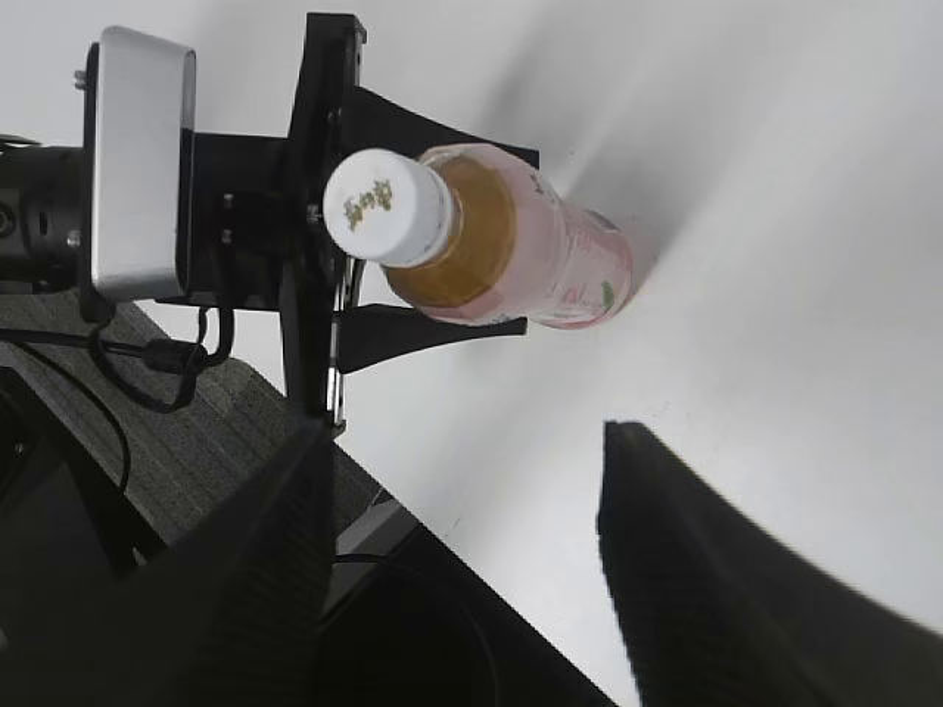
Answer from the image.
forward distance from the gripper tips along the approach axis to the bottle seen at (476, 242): 12.9 centimetres
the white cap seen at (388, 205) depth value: 20.8 centimetres
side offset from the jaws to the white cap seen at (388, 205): 2.1 centimetres left
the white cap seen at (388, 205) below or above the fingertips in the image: above
